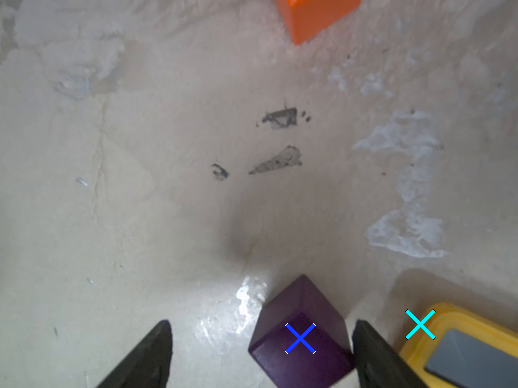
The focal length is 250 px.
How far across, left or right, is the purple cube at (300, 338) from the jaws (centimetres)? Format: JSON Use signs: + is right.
{"right_cm": 1.4}
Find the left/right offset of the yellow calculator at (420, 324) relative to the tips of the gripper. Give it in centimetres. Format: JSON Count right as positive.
{"right_cm": 6.4}
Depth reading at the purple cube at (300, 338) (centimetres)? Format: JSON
{"answer_cm": 9.3}
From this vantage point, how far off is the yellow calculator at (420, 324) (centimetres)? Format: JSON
{"answer_cm": 10.1}
